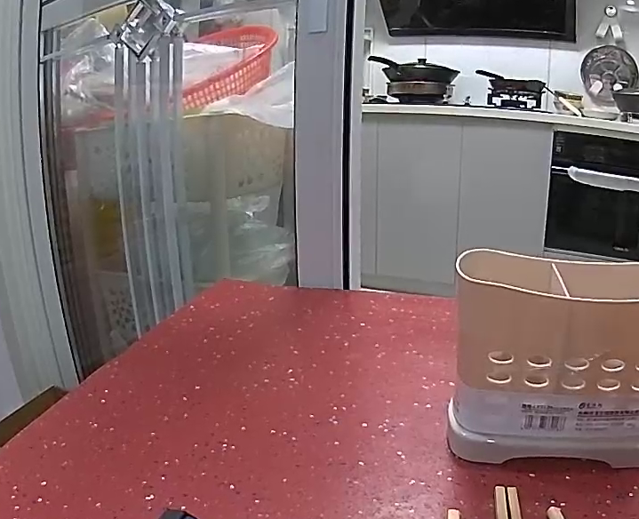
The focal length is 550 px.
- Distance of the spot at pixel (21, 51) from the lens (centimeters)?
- 92.4 centimeters or so.
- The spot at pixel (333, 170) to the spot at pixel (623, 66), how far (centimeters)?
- Approximately 196.2 centimeters.
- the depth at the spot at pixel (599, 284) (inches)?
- Depth: 13.9 inches.
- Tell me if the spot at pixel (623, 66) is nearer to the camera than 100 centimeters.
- no
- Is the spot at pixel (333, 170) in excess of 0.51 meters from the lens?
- yes
